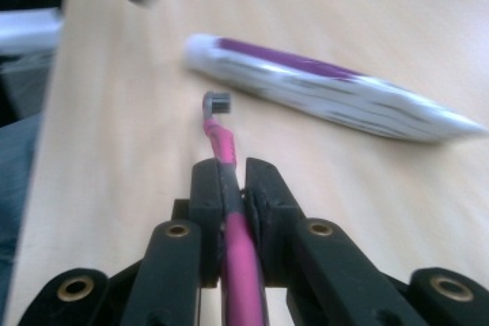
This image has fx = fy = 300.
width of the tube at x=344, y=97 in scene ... 3.4 centimeters
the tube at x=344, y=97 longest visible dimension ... 19.3 centimeters
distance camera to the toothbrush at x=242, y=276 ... 6.6 centimeters
